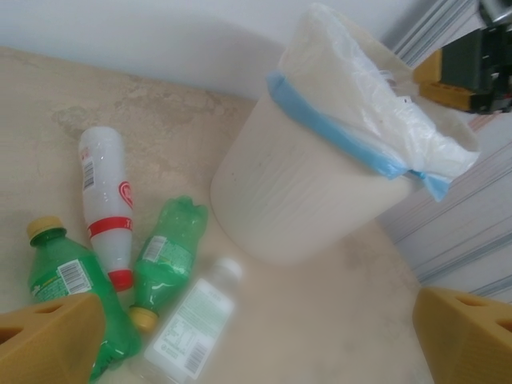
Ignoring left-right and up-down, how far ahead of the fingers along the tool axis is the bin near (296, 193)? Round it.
Approximately 10 inches.

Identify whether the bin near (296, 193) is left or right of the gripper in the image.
Right.

